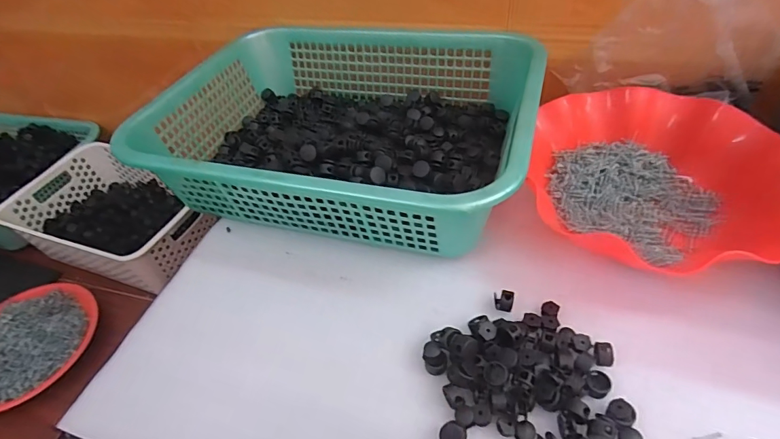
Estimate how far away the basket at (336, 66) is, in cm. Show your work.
Edge pixels: (126, 119), (521, 185)
Actual size ≈ 43.0 cm
Size in the image = √((521 - 126)² + (185 - 119)²) = 400 px
Focal length ≈ 440 px
Depth = focal length · actual size / size in the image = 440 · 43.0 / 400 = 47.3 cm
